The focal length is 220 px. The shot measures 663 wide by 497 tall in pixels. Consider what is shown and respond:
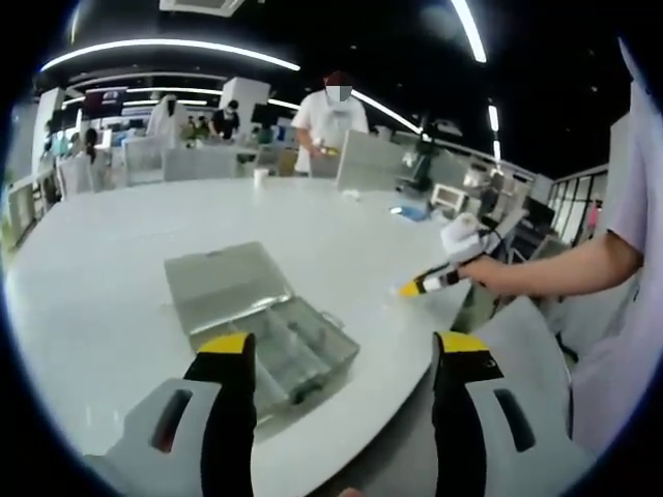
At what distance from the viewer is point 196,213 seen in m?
0.565

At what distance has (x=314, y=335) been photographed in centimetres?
24.1

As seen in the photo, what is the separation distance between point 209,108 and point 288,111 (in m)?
2.404

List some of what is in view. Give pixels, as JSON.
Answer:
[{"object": "clear compartment box", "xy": [271, 337]}]

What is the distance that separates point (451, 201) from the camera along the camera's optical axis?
1155mm

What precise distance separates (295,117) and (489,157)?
4.827m

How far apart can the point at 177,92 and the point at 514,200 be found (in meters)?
9.146

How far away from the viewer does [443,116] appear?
4.131 metres

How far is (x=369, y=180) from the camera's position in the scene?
139.4 centimetres

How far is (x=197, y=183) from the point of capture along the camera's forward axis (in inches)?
34.01

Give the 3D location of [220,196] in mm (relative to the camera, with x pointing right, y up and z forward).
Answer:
(-468, 169, 759)

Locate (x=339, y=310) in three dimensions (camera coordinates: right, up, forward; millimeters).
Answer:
(-1, -116, 350)

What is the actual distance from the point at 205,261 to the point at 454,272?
0.391 metres

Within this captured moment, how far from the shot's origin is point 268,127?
3.485m

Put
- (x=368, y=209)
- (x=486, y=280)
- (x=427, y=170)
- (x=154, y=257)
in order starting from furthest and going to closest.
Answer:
(x=427, y=170)
(x=368, y=209)
(x=154, y=257)
(x=486, y=280)

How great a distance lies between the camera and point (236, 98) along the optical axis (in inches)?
168.44

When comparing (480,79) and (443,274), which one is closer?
(443,274)

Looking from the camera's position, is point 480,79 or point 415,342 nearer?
point 415,342
